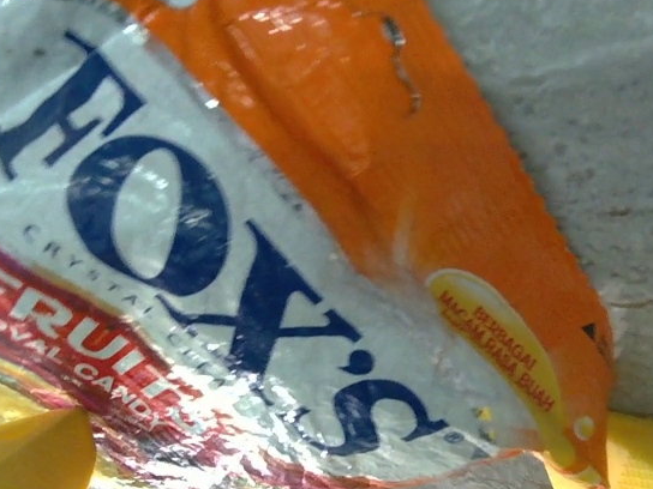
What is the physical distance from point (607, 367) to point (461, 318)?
0.031m

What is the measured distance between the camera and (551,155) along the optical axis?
66 millimetres

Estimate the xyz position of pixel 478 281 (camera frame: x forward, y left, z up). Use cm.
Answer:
(6.7, -2.2, -0.5)

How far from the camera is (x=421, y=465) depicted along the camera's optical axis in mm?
72

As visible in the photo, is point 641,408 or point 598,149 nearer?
point 598,149

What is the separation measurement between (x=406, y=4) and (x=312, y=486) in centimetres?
7.9

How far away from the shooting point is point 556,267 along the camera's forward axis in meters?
0.071

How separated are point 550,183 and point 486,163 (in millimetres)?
10

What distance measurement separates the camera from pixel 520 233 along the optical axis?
0.069m

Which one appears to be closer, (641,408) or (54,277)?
(54,277)

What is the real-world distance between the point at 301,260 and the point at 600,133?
0.043 metres

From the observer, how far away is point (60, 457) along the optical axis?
8.0 centimetres

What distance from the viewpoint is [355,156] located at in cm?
6.0

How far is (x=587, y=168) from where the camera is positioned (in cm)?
6.6

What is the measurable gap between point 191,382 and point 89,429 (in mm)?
35

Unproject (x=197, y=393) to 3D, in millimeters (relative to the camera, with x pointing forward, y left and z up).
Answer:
(72, 20, -23)

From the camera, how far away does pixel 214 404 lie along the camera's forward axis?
0.072 metres

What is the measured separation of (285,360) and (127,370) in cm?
2.7

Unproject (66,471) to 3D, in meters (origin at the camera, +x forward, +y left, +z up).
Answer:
(0.082, 0.047, -0.041)

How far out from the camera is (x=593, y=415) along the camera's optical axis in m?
0.075

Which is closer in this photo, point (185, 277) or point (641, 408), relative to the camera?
point (185, 277)
